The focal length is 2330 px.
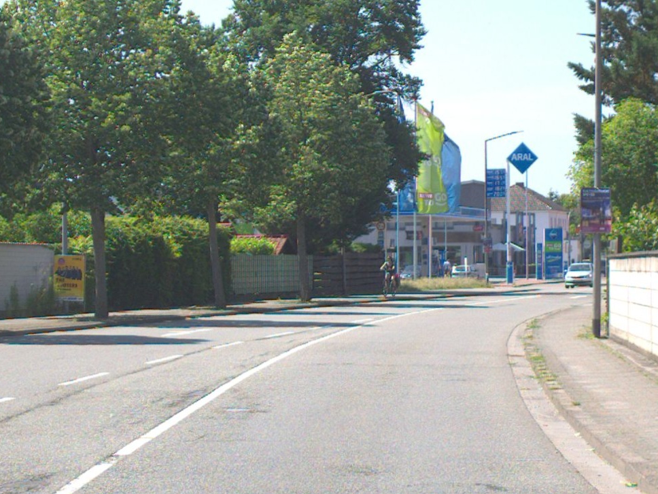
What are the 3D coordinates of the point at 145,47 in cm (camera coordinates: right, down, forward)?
(-467, -502, 5934)

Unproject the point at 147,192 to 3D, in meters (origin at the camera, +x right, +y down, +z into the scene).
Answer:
(-4.66, -1.40, 59.75)

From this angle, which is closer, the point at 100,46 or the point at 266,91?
the point at 100,46

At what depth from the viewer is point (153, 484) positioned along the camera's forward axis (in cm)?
1563

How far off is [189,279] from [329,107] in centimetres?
949

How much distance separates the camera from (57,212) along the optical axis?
221 ft

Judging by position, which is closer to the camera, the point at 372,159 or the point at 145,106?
the point at 145,106

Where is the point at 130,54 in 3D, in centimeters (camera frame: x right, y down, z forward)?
(-488, -469, 5751)

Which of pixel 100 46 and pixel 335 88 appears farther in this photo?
pixel 335 88

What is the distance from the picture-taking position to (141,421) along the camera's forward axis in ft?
71.2

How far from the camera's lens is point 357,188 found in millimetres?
78687

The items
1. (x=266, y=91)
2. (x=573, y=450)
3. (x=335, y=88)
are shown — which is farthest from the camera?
(x=335, y=88)

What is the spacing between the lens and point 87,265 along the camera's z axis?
209 ft

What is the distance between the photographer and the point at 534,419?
888 inches

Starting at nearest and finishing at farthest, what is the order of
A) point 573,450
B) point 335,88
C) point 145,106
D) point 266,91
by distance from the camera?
point 573,450
point 145,106
point 266,91
point 335,88

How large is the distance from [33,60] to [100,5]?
11131mm

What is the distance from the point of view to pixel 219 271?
75261mm

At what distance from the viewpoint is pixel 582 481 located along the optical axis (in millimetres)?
16072

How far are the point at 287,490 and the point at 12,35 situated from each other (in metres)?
29.7

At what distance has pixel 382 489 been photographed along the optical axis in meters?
15.4

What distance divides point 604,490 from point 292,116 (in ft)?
175

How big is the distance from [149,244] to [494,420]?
46.6 m

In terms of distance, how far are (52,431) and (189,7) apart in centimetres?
3739
